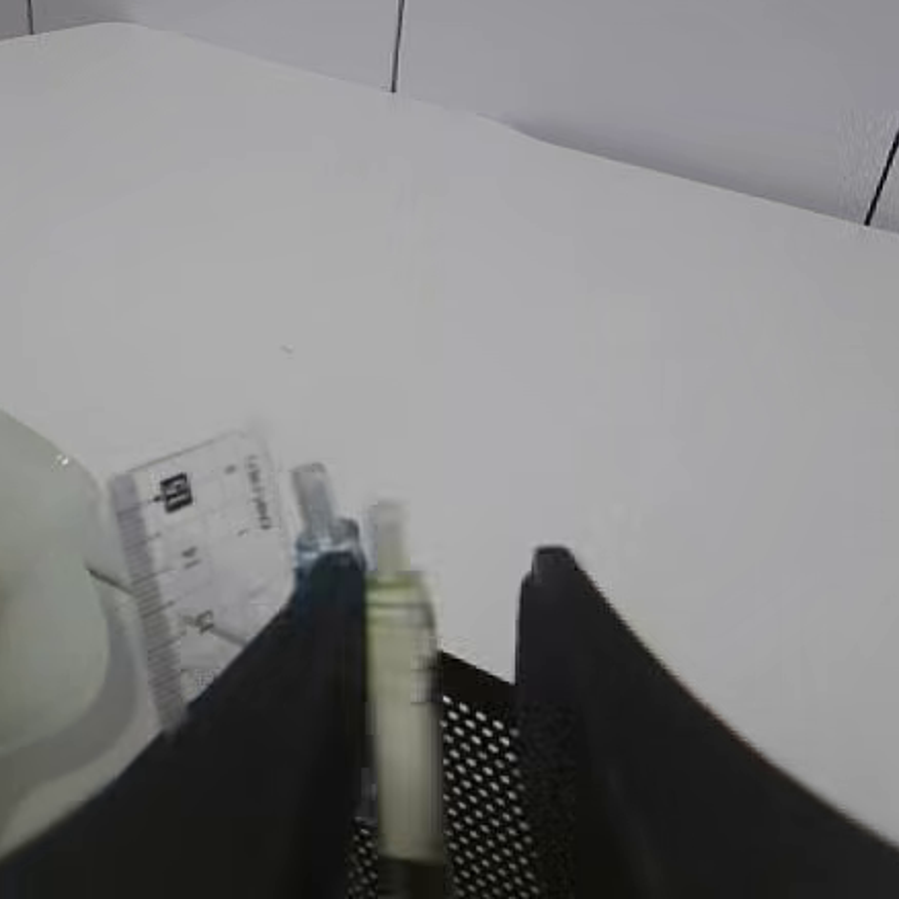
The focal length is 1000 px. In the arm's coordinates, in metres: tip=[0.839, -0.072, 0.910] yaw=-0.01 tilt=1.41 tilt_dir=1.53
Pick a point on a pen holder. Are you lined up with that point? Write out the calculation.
Pen holder: at (497, 758)
Spot straight below the gripper: below the picture
Error right in the picture ≈ 0.018 m
Error up in the picture ≈ 0.017 m
Picture right, in the arm's axes = (cos(yaw), sin(yaw)) = (cos(-0.01), sin(-0.01)) = (1.000, -0.010)
Picture up, in the arm's axes = (-sin(yaw), cos(yaw)) = (0.010, 1.000)
Move = error right * picture right + error up * picture up = 0.018 * (1.000, -0.010) + 0.017 * (0.010, 1.000) = (0.018, 0.017) m
Target = tip + move = (0.839, -0.072) + (0.018, 0.017) = (0.857, -0.055) m
Distance to move = sqrt(0.018^2 + 0.017^2) = 0.025 m
Lined up (within 0.02 m)? 0.025 >= 0.02, so no
